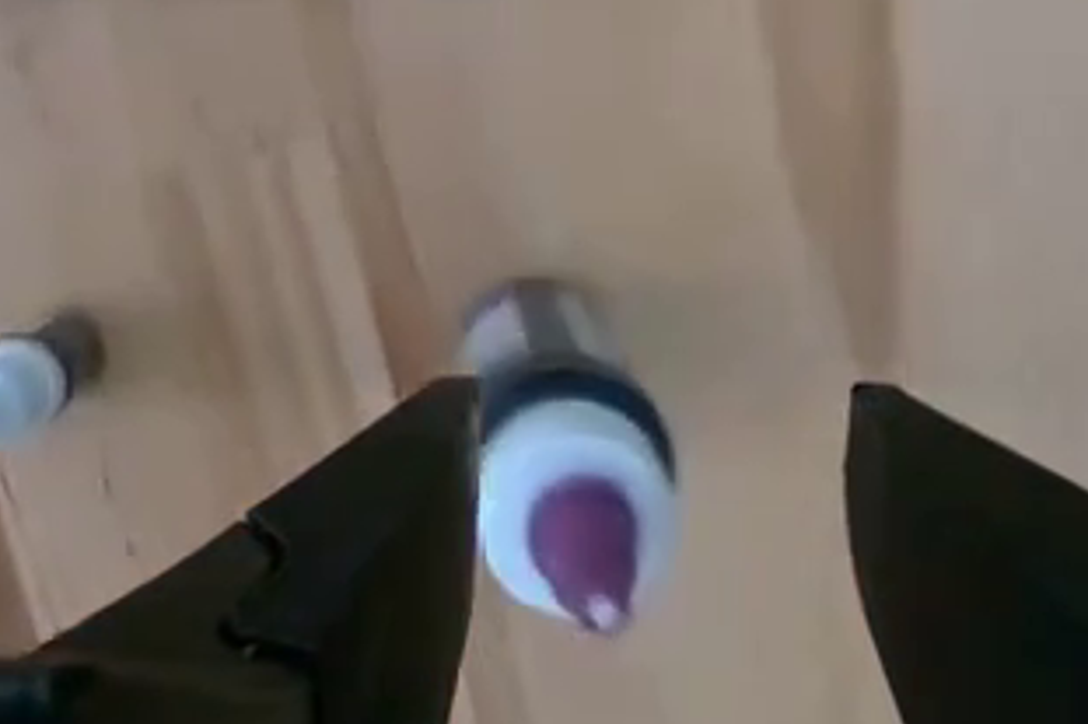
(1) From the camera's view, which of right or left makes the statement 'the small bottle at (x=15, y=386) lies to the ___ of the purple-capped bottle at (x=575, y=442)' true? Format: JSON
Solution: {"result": "left"}
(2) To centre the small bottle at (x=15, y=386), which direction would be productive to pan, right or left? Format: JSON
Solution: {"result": "left"}
